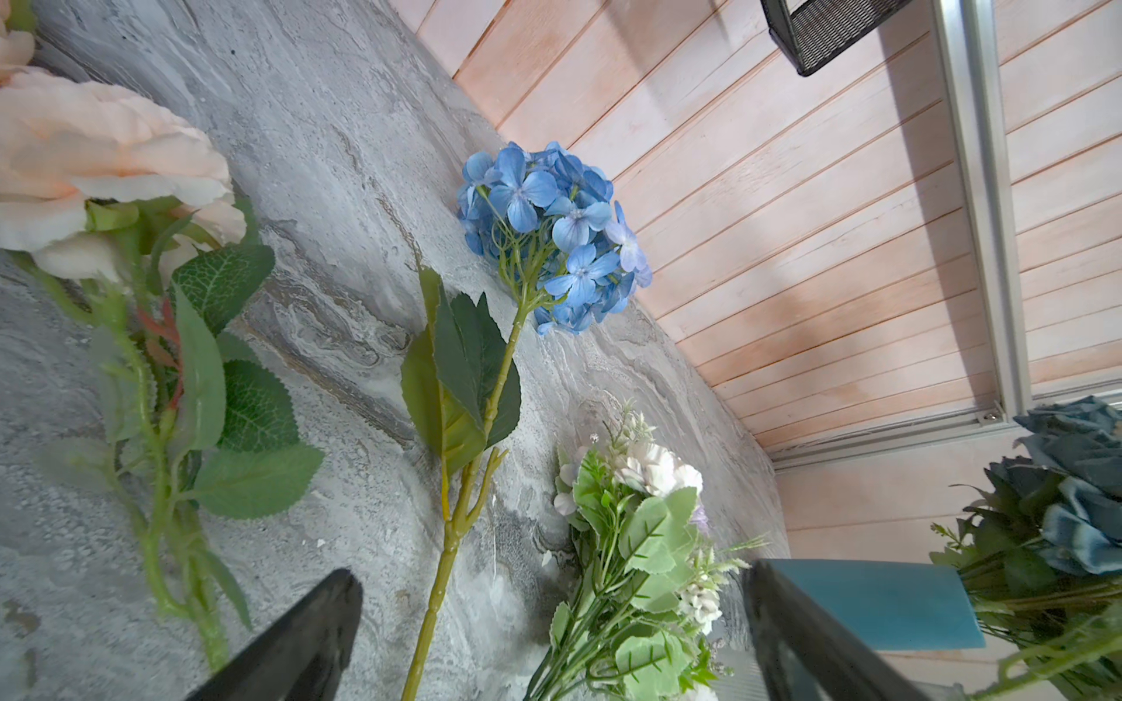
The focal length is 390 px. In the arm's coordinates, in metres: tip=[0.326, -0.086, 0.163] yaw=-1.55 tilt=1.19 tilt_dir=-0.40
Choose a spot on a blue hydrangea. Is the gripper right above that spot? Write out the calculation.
Blue hydrangea: at (543, 222)
Where the gripper would land: (312, 607)
Error right in the image ≈ 0.056 m
Error up in the image ≈ 0.213 m
Image right, in the arm's axes = (cos(yaw), sin(yaw)) = (cos(-1.55), sin(-1.55)) = (0.021, -1.000)
Image up, in the arm's axes = (-sin(yaw), cos(yaw)) = (1.000, 0.021)
Move = error right × image right + error up × image up = 0.056 × (0.021, -1.000) + 0.213 × (1.000, 0.021) = (0.214, -0.052) m
Goal = tip + move = (0.326, -0.086) + (0.214, -0.052) = (0.540, -0.138) m
Length of the move = √(0.214² + (-0.052)²) = 0.220 m
Lined up (within 0.02 m)? 0.220 ≥ 0.02, so no
